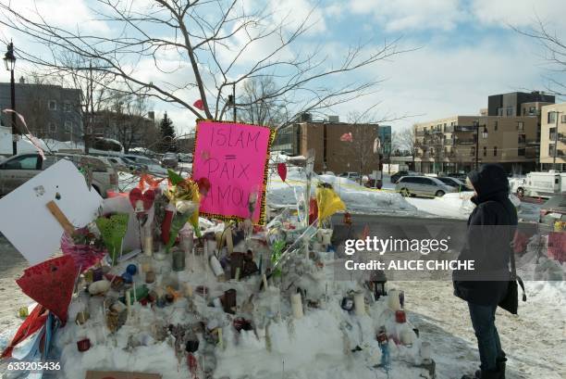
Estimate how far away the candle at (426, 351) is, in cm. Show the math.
Endpoints: (426, 341), (425, 359)
Actual size ~ 14.4 cm
Size in pixels = sqrt((426 - 425)**2 + (359 - 341)**2) = 18 px
Focal length ~ 380 px
Depth = focal length * actual size / size in pixels = 380 * 14.4 / 18 = 304.0 cm
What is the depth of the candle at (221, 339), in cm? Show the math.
Endpoints: (220, 327), (221, 348)
Actual size ~ 15.5 cm
Size in pixels = sqrt((221 - 220)**2 + (348 - 327)**2) = 21 px
Depth = focal length * actual size / size in pixels = 380 * 15.5 / 21 = 280.5 cm
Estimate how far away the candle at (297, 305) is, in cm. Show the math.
Endpoints: (295, 293), (298, 318)
Actual size ~ 19.8 cm
Size in pixels = sqrt((298 - 295)**2 + (318 - 293)**2) = 25 px
Depth = focal length * actual size / size in pixels = 380 * 19.8 / 25 = 301.0 cm
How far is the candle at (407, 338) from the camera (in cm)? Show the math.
Endpoints: (407, 328), (407, 345)
Actual size ~ 13.8 cm
Size in pixels = 345 - 328 = 17 px
Depth = focal length * actual size / size in pixels = 380 * 13.8 / 17 = 308.5 cm
